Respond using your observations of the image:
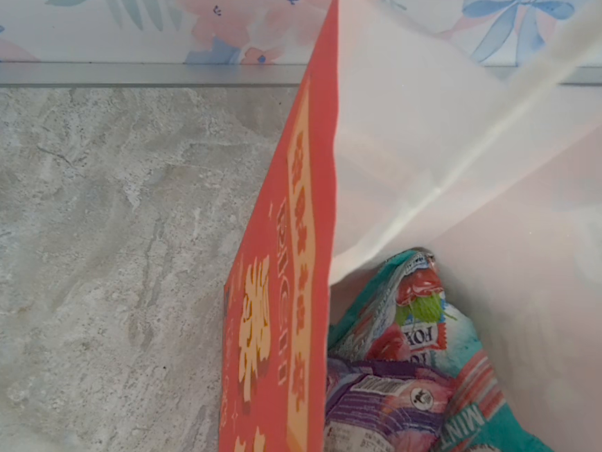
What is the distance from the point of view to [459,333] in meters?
0.24

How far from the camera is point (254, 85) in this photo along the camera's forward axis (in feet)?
1.52

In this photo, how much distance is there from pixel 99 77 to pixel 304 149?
38.2cm

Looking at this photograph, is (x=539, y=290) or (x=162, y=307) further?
(x=162, y=307)

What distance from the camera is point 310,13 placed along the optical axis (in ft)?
1.44

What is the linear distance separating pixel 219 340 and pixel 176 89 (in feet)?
0.71

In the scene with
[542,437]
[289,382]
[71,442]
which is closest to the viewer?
[289,382]

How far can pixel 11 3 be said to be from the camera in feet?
1.28

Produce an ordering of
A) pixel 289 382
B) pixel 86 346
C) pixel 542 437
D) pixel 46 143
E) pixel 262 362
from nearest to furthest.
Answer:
pixel 289 382
pixel 262 362
pixel 542 437
pixel 86 346
pixel 46 143

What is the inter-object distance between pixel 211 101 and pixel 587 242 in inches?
13.12

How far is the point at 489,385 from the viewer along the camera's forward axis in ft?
0.72

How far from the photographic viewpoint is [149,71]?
1.468 ft

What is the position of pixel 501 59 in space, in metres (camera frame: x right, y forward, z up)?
(0.230, 0.533, 0.176)

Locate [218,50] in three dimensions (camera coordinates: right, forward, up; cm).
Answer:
(-7.8, 45.8, 15.5)

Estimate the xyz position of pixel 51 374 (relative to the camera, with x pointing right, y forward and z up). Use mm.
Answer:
(-173, 327, -97)

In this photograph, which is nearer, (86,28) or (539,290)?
(539,290)

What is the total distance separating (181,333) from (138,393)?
0.159 feet

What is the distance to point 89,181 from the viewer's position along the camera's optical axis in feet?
1.26

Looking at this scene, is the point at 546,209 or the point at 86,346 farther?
the point at 86,346

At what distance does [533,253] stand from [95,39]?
39.6cm

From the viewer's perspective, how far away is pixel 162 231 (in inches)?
14.92

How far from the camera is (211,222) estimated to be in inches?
15.33

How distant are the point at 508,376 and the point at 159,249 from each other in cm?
26.5
